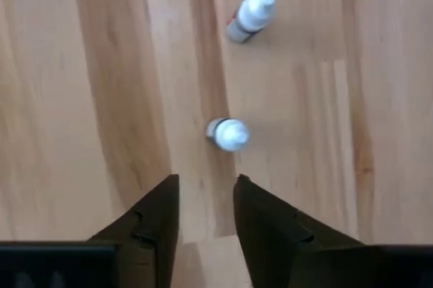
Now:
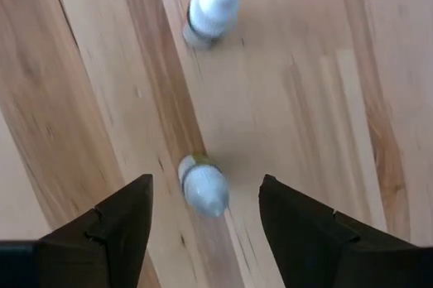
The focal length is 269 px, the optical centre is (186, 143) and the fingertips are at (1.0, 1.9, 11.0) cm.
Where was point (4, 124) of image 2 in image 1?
[87, 74]
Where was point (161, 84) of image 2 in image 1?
[205, 65]
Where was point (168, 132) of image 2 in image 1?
[204, 100]
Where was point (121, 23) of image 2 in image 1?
[184, 16]
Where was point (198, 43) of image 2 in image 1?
[237, 37]
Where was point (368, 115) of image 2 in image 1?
[351, 112]
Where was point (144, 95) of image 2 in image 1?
[192, 70]
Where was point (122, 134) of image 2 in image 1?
[171, 95]
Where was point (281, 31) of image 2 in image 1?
[296, 38]
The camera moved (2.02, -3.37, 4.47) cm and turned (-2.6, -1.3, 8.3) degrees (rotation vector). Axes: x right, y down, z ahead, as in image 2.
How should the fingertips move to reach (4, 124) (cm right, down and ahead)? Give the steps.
Same point in image 1: (87, 74)
Lens distortion: small
With the camera's turn undone = (87, 74) rotated by (2.6, 1.3, -8.3) degrees = (83, 76)
Parallax in x = 83 - 4 = 79 px
Pixels from centre = 83 - 186 = -103 px
Depth = (focal length * move right - pixels from centre * move ahead) / parallax = (269 * 2.02 - (-103) * 4.47) / 79 = (543.38 - (-460.41)) / 79 = 1003.79 / 79 = 12.7 cm
Right of the camera = (x - centre x) * depth / focal length = (4 - 186) * 12.7 / 269 = -8.6 cm
Down from the camera = (y - centre y) * depth / focal length = (124 - 143) * 12.7 / 269 = -0.9 cm
From the fingertips = (right, down, depth) - fingertips = (-8.6, -0.9, 12.7) - (1.0, 1.9, 11.0) = (-9.6, -2.8, 1.7) cm
Between the fingers? no
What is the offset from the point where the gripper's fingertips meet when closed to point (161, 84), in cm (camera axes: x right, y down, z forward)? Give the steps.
Same point in image 1: (205, 65)
Lens distortion: small
With the camera's turn undone = (205, 65) rotated by (2.6, 1.3, -8.3) degrees = (199, 49)
Parallax in x = 199 - 161 = 38 px
Pixels from centre = 199 - 186 = 13 px
Depth = (focal length * move right - pixels from centre * move ahead) / parallax = (269 * 2.02 - 13 * 4.47) / 38 = (543.38 - 58.11) / 38 = 485.27 / 38 = 12.8 cm
Right of the camera = (x - centre x) * depth / focal length = (161 - 186) * 12.8 / 269 = -1.2 cm
Down from the camera = (y - centre y) * depth / focal length = (84 - 143) * 12.8 / 269 = -2.8 cm
From the fingertips = (right, down, depth) - fingertips = (-1.2, -2.8, 12.8) - (1.0, 1.9, 11.0) = (-2.2, -4.7, 1.8) cm
Between the fingers? no
